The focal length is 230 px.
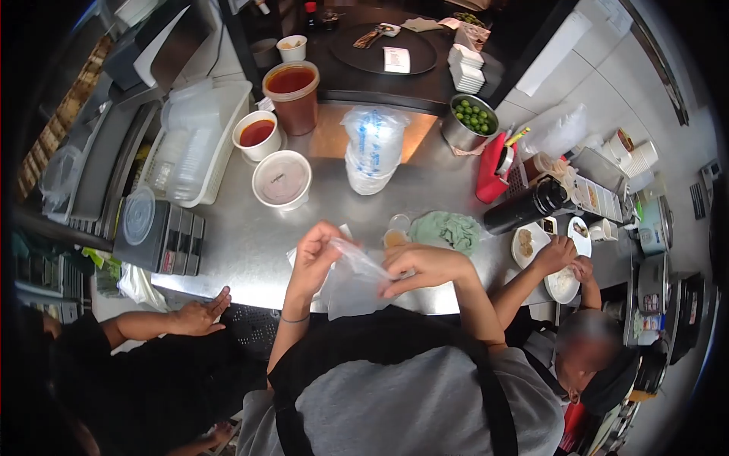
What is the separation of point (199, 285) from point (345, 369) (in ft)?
1.687

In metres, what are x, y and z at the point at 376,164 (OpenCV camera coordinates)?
(0.008, -0.116, 0.388)

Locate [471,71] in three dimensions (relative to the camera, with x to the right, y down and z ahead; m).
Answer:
(0.324, -0.525, 0.577)

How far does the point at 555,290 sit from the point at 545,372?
0.914 feet

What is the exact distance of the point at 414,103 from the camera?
0.682 metres

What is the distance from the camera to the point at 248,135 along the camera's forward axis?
55.8cm

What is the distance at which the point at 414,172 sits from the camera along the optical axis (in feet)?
2.040

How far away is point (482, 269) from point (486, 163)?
31.0 cm

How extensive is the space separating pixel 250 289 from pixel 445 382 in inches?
19.21

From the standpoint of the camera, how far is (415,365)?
20.9 cm

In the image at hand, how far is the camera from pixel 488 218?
1.936 feet

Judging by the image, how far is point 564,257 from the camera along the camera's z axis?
429 mm

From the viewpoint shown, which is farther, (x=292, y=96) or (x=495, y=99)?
(x=495, y=99)

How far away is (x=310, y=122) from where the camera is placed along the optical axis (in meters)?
0.589

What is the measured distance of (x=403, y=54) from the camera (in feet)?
2.048

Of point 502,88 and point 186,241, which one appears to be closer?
point 186,241

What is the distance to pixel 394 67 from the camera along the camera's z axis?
622 millimetres

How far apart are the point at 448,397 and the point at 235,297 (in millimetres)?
528

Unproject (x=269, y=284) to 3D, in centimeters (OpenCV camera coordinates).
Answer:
(-24.5, 12.6, 51.4)

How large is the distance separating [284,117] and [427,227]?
18.42 inches
